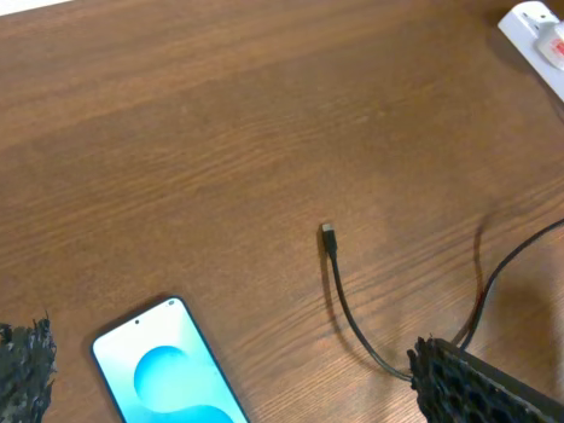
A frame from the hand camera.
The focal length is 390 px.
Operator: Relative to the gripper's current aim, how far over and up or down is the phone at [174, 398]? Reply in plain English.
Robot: To aim the arm at the phone at [174, 398], jog it 4.7 cm to the left and 16.6 cm down.
